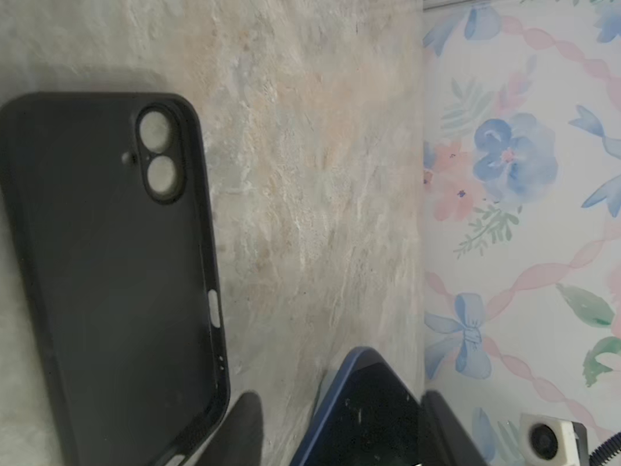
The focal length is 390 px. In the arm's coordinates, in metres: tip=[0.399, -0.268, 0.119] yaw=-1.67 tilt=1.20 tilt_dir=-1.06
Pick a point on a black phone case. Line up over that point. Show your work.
Black phone case: at (116, 250)
Going straight down, the gripper lands at: (73, 357)
Offset right in the picture ≈ 0.015 m
Offset up in the picture ≈ 0.034 m
Picture right, in the arm's axes = (cos(yaw), sin(yaw)) = (cos(-1.67), sin(-1.67)) = (-0.099, -0.995)
Picture up, in the arm's axes = (-sin(yaw), cos(yaw)) = (0.995, -0.099)
Move = offset right × picture right + offset up × picture up = 0.015 × (-0.099, -0.995) + 0.034 × (0.995, -0.099) = (0.032, -0.018) m
New position = tip + move = (0.399, -0.268) + (0.032, -0.018) = (0.431, -0.286) m
Length of the move = √(0.032² + (-0.018)²) = 0.037 m
Lined up already (within 0.02 m)? 0.037 ≥ 0.02, so no
